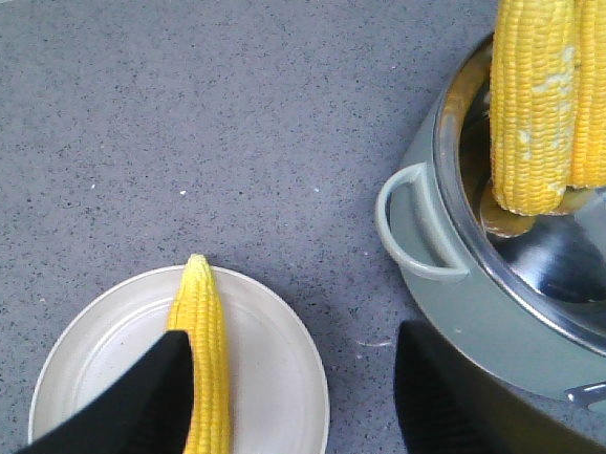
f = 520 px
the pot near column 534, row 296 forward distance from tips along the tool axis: 14 cm
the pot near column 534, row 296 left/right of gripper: Right
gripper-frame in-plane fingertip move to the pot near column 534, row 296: Right by 13 cm, down by 6 cm
